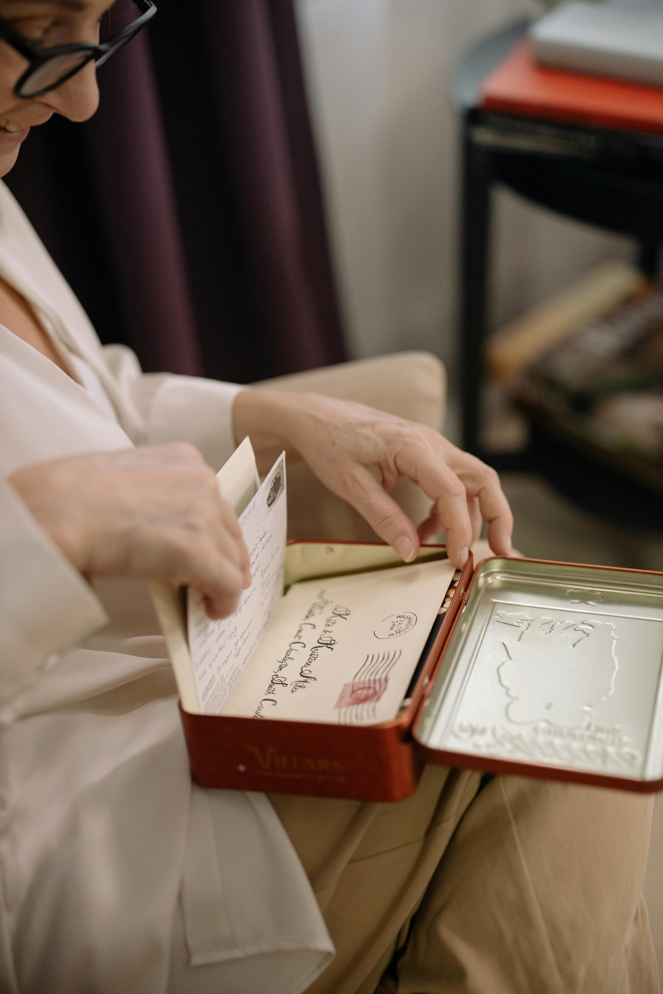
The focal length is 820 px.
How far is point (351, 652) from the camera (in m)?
0.632
